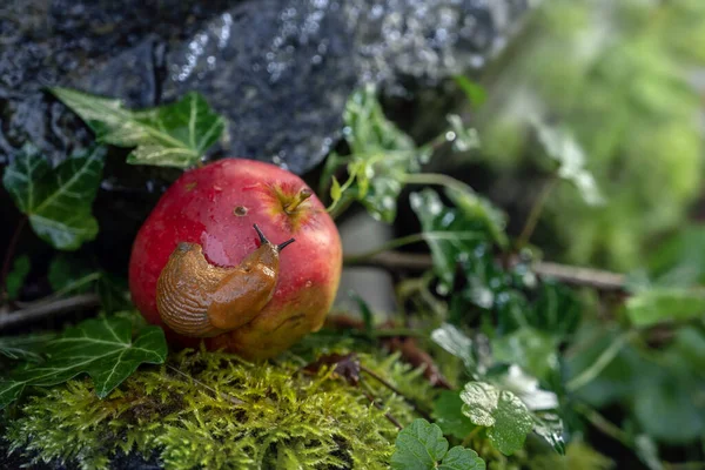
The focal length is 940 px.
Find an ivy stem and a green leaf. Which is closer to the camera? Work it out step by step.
Ivy stem: at (405, 242), depth ≈ 36.6 cm
Green leaf: at (150, 127), depth ≈ 32.5 cm
Comparison: 32.5 < 36.6
Closer: green leaf
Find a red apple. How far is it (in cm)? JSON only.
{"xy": [233, 239], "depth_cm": 28.4}
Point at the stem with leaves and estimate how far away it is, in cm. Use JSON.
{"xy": [536, 212], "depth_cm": 39.9}
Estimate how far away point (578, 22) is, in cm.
49.4
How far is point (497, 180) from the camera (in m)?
0.487
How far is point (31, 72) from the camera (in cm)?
33.5
